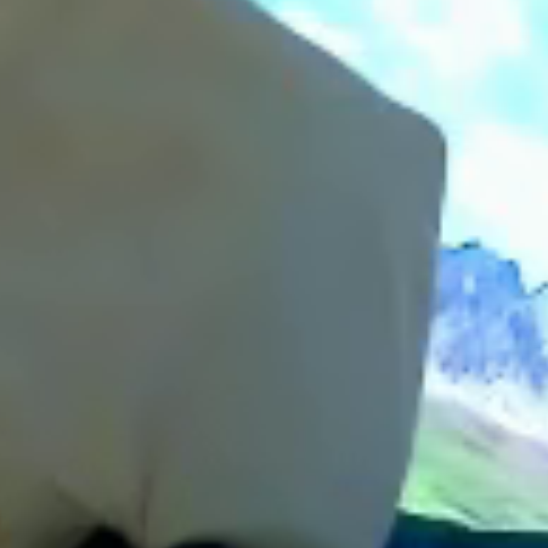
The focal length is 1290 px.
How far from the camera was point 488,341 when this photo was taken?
0.397 meters

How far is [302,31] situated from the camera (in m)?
0.429

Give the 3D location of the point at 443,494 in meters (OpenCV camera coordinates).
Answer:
(0.050, 0.066, 0.390)

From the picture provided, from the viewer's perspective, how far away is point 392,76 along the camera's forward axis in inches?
16.51

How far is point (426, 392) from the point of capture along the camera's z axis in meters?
0.398

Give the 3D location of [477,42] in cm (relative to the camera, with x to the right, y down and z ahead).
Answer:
(6.1, -7.1, 41.4)

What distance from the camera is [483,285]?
1.314 ft

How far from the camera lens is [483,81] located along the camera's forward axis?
412 millimetres

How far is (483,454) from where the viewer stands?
391 millimetres

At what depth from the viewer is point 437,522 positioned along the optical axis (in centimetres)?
38.9

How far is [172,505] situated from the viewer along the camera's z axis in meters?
0.154

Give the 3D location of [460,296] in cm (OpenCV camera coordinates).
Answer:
(5.6, 0.7, 40.2)

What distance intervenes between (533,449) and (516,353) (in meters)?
0.029

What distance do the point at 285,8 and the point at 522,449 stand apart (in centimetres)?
16.0
